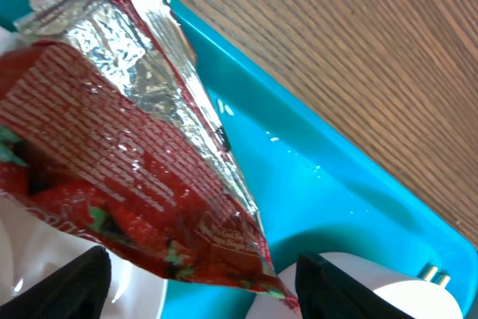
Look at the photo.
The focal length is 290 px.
The lateral shift required before the jaws line up with the teal tray at <336, 206> is 75 millimetres to the right.
Moving straight along its axis, the tool tip reaches the level of the teal tray at <336, 206> after 63 millimetres.
